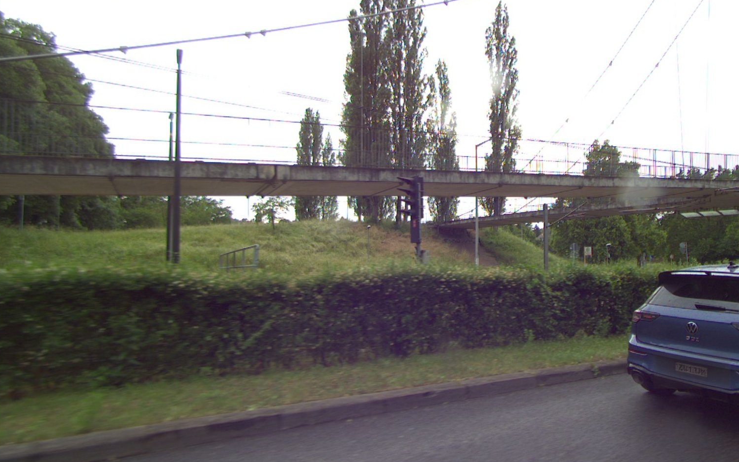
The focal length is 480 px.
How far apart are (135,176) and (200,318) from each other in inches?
284

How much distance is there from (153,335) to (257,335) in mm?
1202

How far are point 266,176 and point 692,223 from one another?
82574 millimetres

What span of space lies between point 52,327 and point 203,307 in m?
1.53

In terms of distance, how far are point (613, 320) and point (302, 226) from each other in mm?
45208

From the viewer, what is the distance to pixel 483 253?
48.9m

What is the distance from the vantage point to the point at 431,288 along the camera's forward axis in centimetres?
727

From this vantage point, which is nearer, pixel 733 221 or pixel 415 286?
pixel 415 286

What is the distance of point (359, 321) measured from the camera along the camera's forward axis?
7062 mm

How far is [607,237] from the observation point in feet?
171

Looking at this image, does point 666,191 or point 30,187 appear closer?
point 30,187

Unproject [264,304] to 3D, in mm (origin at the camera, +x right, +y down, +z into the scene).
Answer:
(-1359, 930, 6458)

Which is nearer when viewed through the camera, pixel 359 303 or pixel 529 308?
pixel 359 303

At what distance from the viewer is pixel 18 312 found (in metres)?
5.21

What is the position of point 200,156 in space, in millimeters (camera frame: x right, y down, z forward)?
(-4219, -1787, 12702)

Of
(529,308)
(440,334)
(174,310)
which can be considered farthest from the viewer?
(529,308)

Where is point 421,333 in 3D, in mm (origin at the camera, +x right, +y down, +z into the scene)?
(799, 1521, 7362)

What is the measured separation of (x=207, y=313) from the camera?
639cm

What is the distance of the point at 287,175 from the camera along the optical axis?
44.1 ft

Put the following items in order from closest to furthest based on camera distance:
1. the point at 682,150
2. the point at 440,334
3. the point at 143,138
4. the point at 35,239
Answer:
the point at 440,334
the point at 143,138
the point at 682,150
the point at 35,239

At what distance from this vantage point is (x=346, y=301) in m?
6.82

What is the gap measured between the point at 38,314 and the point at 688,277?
20.8 ft

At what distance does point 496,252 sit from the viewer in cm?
4955
